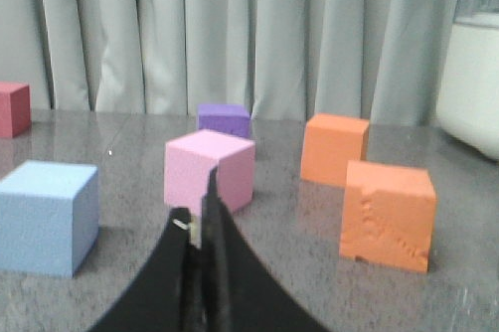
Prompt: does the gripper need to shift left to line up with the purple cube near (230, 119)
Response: No

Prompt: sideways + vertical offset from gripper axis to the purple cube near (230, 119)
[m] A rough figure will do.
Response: Go 0.04 m right and 0.14 m down.

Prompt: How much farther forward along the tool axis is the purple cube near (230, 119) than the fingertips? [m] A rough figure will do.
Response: Roughly 0.42 m ahead of the tips.

